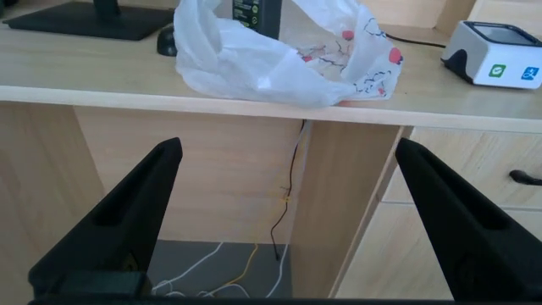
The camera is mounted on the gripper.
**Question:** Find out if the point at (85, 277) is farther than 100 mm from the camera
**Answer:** nope

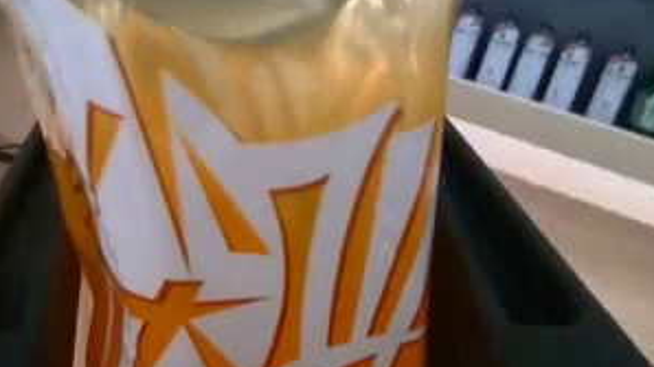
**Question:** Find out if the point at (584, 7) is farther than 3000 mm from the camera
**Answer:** nope

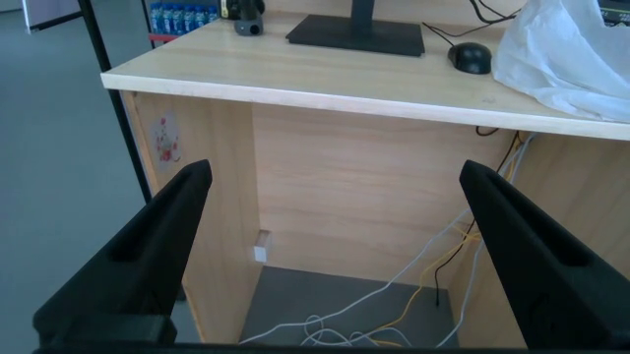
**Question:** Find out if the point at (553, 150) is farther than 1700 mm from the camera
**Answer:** nope

